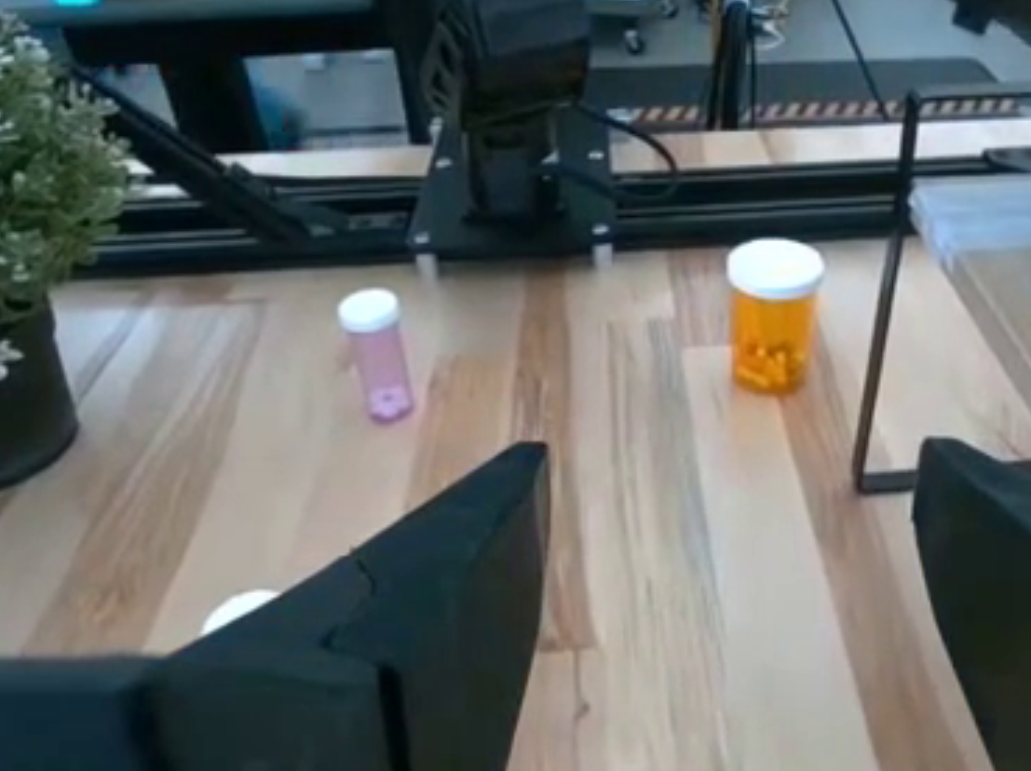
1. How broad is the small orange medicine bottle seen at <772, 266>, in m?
0.039 metres.
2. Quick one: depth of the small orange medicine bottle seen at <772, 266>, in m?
0.431 metres.
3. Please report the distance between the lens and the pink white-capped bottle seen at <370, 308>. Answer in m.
0.415 metres.
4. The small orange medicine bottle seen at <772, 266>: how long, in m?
0.076 metres.
